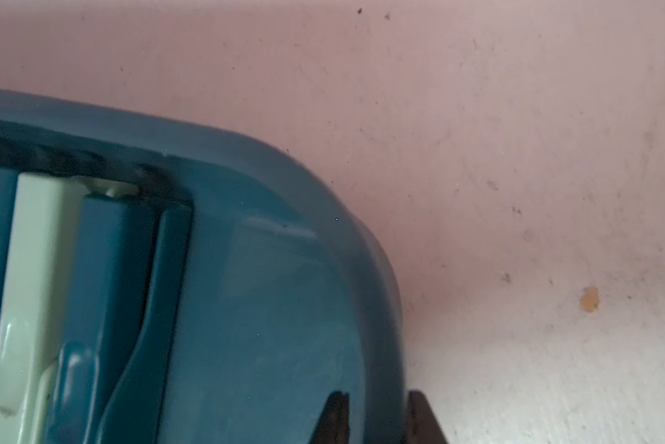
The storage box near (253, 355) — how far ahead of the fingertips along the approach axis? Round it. Around 0.05 m to go.
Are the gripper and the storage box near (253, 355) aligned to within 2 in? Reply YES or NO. NO
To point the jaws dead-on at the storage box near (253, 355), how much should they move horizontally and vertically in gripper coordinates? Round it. It's 0.05 m to the left and 0.04 m down in the gripper's frame.
